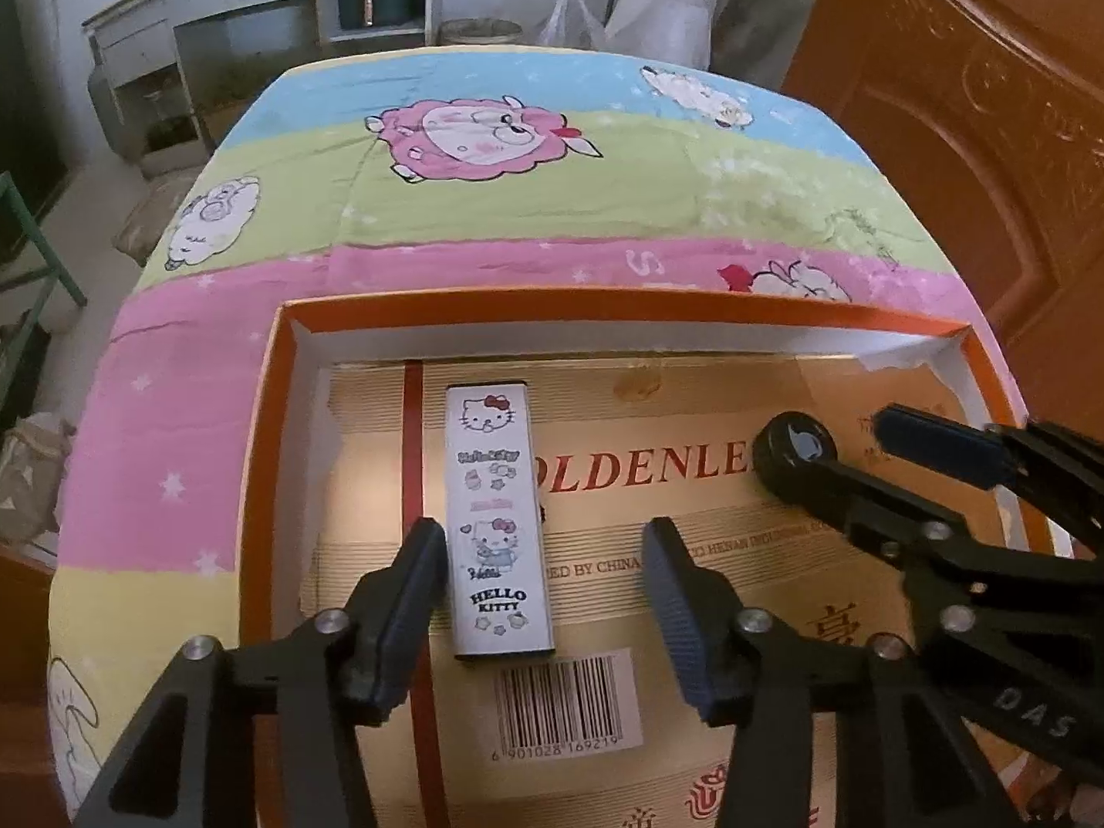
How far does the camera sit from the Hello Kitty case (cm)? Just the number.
10.7
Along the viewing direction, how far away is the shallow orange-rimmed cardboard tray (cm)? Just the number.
15.8
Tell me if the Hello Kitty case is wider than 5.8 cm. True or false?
false
